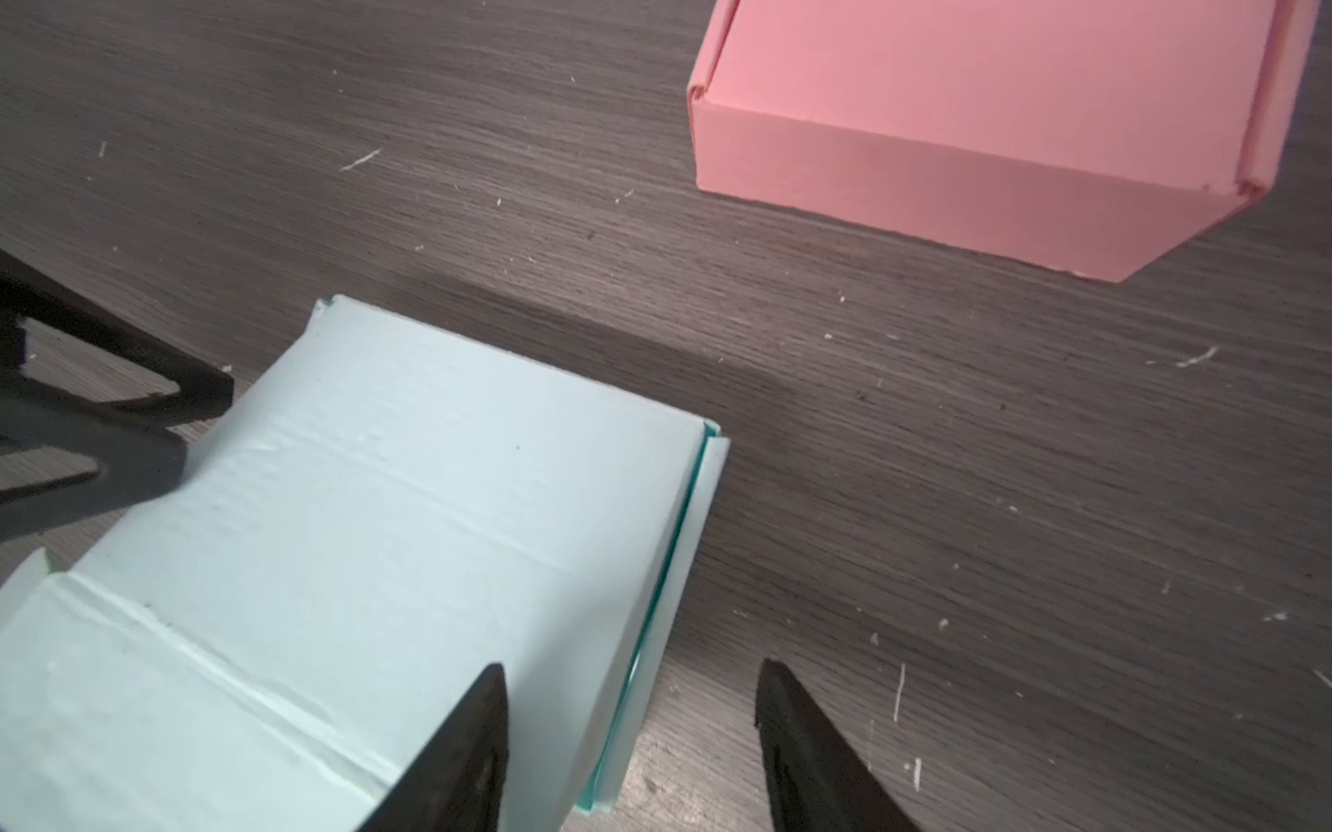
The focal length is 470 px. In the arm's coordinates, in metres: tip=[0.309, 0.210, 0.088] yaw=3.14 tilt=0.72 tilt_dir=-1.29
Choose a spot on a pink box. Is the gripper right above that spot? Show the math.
Pink box: at (1056, 134)
Going straight down, the gripper lands at: (670, 652)
Offset right in the image: about 0.109 m
Offset up in the image: about 0.129 m
Image right, in the arm's axes = (cos(yaw), sin(yaw)) = (cos(3.14), sin(3.14)) = (-1.000, 0.002)
Image up, in the arm's axes = (-sin(yaw), cos(yaw)) = (-0.002, -1.000)
Move = offset right * image right + offset up * image up = 0.109 * (-1.000, 0.002) + 0.129 * (-0.002, -1.000) = (-0.109, -0.129) m
Goal = tip + move = (0.309, 0.210) + (-0.109, -0.129) = (0.200, 0.081) m
Length of the move = sqrt((-0.109)^2 + (-0.129)^2) = 0.169 m
Lined up (within 0.02 m)? 0.169 >= 0.02, so no
